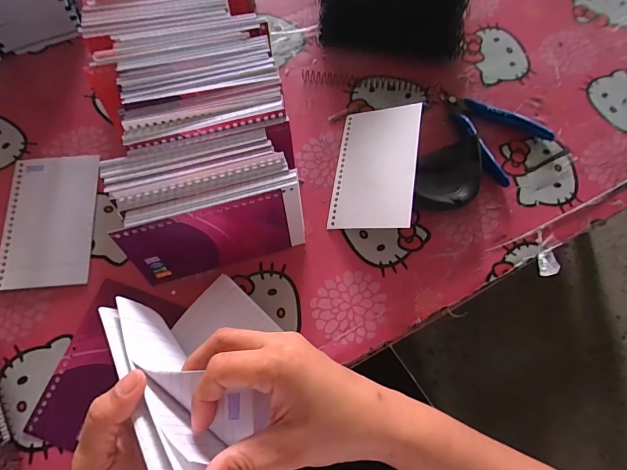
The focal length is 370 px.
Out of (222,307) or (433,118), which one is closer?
(222,307)

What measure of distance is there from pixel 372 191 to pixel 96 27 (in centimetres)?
29.0

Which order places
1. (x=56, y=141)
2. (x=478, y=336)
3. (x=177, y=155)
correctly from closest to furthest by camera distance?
(x=177, y=155) < (x=56, y=141) < (x=478, y=336)

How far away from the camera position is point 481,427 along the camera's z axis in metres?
1.083

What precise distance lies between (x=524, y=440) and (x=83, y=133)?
130.0 cm

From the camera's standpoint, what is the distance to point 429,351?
44.20 inches

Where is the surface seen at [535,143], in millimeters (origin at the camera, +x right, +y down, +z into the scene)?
(235, -97, 393)

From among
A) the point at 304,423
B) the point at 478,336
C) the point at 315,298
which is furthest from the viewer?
the point at 478,336

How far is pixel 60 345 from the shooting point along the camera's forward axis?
1.026 ft

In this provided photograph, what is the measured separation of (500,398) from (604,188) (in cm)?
94.7

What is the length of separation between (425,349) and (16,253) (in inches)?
41.15

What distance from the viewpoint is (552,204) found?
371 mm

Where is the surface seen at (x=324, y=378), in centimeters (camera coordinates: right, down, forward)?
(0.6, 8.1, 20.9)

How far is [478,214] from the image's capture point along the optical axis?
14.41 inches

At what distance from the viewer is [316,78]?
41.5 cm

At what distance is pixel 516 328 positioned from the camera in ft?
3.906

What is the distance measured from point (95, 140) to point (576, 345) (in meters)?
1.383

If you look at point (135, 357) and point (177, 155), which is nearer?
point (135, 357)

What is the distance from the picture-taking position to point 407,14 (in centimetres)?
40.8

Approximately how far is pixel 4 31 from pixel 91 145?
160 mm

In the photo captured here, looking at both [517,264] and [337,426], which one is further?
[517,264]

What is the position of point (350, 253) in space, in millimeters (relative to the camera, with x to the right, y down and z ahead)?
(35, 17, 352)

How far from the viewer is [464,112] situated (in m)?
0.394
